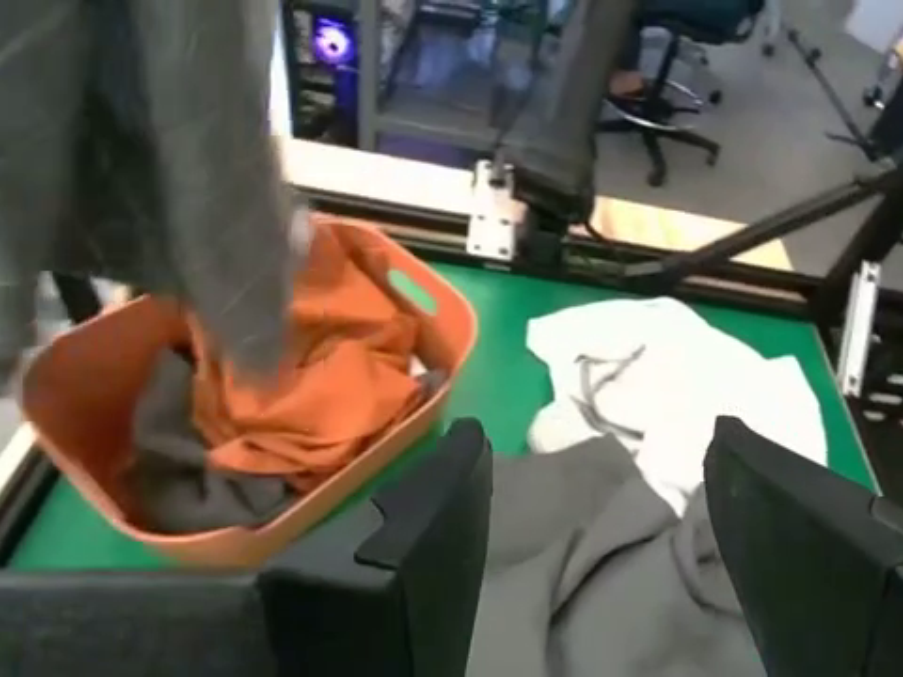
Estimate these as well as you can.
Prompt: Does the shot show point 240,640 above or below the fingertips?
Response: below

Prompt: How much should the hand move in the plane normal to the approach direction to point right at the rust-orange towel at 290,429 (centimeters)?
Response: left by 18.1 centimeters, down by 14.0 centimeters

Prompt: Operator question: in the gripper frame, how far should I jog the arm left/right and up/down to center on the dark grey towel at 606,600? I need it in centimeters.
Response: right by 3.3 centimeters, down by 23.9 centimeters

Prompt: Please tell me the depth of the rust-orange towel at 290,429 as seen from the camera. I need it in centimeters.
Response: 41.4 centimeters

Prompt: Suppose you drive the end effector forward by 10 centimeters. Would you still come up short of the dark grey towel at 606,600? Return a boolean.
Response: true

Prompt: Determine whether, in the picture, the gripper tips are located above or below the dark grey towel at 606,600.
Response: above

